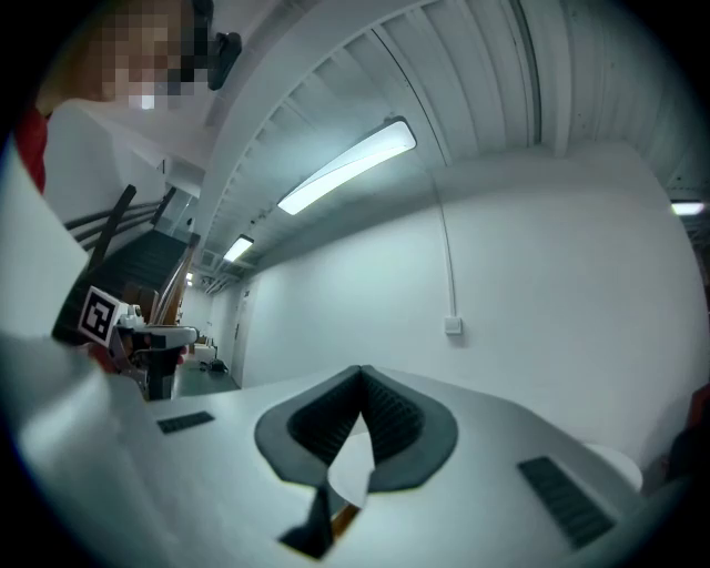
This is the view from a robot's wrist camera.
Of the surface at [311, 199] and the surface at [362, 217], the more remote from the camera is the surface at [362, 217].
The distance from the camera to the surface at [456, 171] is 1.1 m.
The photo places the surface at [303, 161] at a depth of 1.3 m.
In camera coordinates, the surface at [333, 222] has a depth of 2.0 m.
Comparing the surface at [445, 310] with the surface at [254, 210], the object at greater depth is the surface at [254, 210].
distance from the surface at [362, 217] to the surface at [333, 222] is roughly 0.5 m
